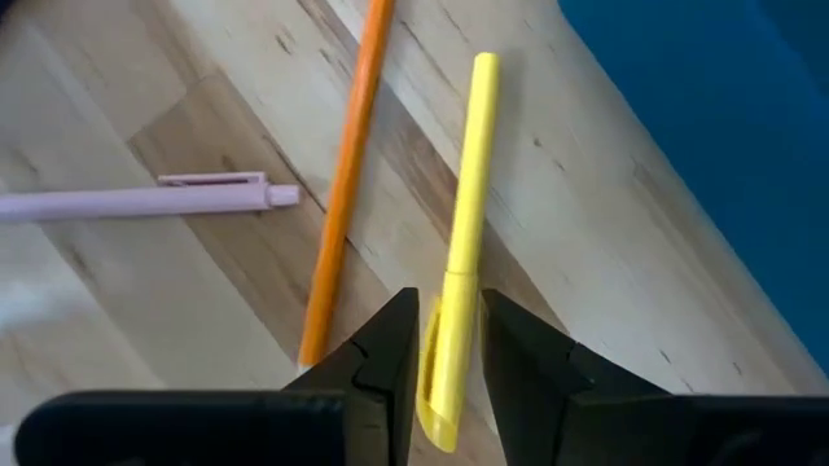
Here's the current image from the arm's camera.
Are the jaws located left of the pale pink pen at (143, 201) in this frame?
No.
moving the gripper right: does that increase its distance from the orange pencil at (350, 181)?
Yes.
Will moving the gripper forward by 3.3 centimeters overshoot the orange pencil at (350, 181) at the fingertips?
No.
